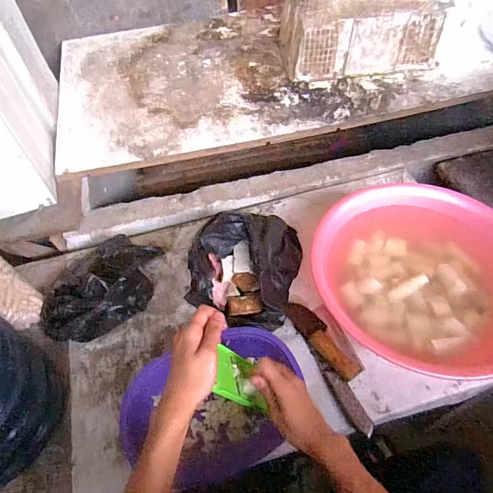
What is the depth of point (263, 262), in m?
0.683
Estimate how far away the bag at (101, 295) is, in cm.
79.0
